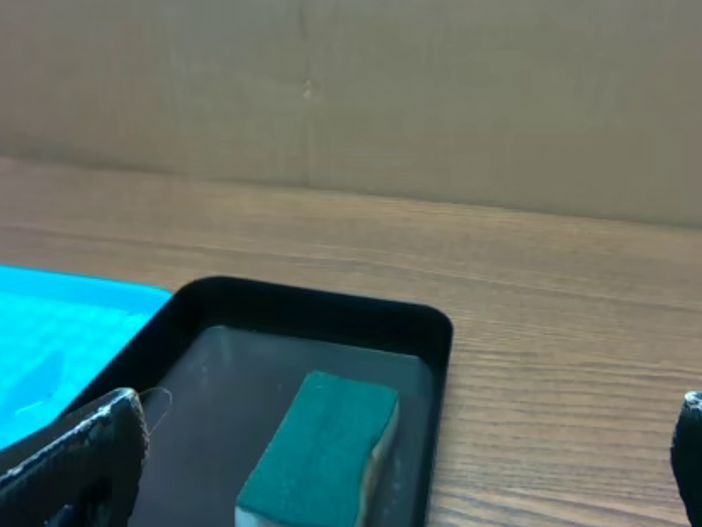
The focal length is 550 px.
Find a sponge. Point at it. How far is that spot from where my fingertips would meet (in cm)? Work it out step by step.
Where the fingertips would meet: at (405, 421), depth ≈ 9.5 cm
Sponge: at (320, 446), depth ≈ 27.4 cm
Ahead = object depth - fingertip depth = 27.4 - 9.5 = 17.9 cm
Right of the fingertips ≈ -4.3 cm
Down from the fingertips ≈ 7.9 cm
Straight-line distance = √(ahead² + right² + down²) = √(17.9² + (-4.3)² + 7.9²) = 20.0 cm
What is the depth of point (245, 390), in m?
0.347
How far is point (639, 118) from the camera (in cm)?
57.6
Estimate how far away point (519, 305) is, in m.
0.457
